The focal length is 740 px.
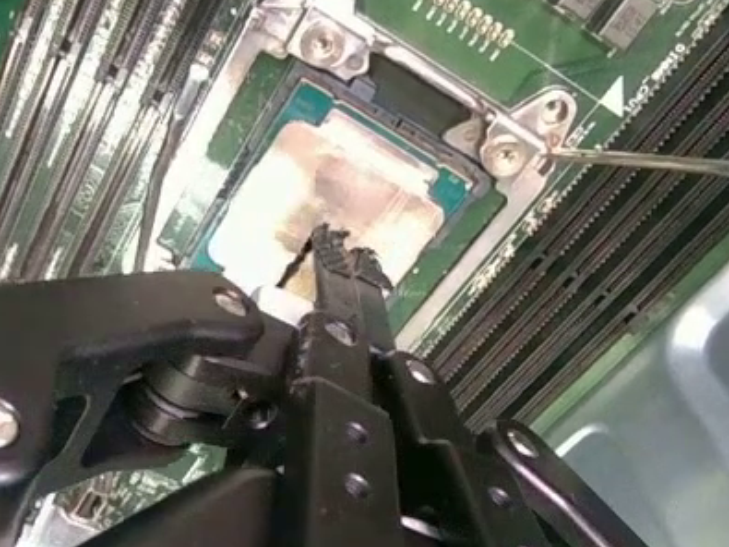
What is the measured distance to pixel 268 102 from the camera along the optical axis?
158 millimetres

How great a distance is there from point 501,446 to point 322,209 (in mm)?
70

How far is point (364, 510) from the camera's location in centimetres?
7.8

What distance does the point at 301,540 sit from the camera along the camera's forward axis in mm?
68

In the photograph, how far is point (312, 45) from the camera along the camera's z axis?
147mm

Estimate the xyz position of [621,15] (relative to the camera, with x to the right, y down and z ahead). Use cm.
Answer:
(5.0, -5.0, 15.2)

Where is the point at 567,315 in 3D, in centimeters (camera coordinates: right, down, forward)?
(5.1, 1.1, 19.2)

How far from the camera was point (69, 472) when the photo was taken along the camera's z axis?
0.301ft

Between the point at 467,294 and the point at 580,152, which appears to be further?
the point at 467,294

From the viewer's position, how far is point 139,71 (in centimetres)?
15.1

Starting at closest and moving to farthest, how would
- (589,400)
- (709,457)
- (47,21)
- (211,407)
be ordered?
(211,407)
(47,21)
(709,457)
(589,400)

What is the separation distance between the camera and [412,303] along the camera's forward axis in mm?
187

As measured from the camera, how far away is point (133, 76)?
5.97 inches

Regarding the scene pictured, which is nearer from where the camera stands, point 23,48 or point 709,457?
point 23,48

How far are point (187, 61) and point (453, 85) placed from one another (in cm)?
5.4

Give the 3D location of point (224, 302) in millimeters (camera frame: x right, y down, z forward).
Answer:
(-22, 4, 113)

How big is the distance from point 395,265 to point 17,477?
119 mm

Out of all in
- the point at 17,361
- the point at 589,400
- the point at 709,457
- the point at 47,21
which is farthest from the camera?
the point at 589,400

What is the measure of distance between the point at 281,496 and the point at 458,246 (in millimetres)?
110

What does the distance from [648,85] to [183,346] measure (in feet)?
0.384

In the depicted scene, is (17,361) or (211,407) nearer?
(17,361)

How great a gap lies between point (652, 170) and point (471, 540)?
0.376 ft

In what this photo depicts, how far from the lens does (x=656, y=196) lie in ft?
0.580
